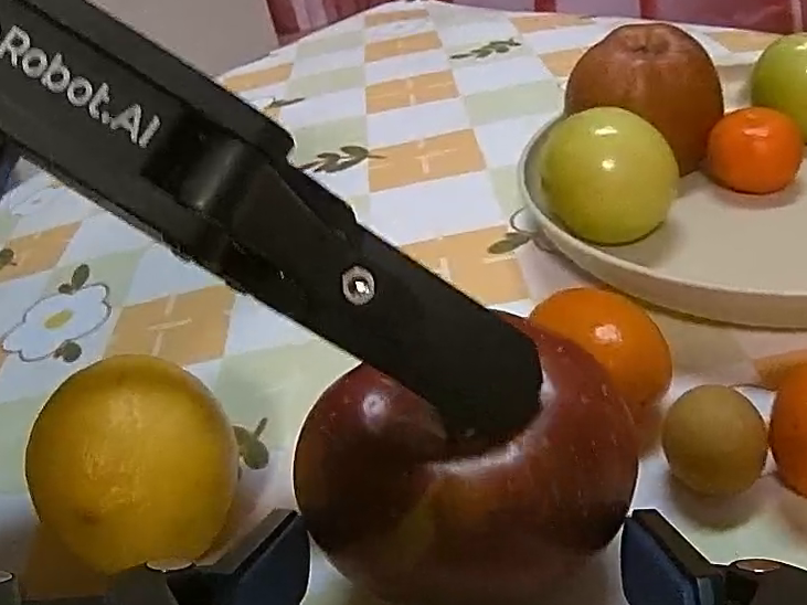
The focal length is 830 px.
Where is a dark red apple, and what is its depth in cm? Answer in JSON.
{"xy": [656, 72], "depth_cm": 29.2}
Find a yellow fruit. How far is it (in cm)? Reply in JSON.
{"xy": [134, 446], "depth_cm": 16.9}
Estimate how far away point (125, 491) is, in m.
0.167
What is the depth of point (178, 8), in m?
1.166
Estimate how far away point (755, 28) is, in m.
0.935
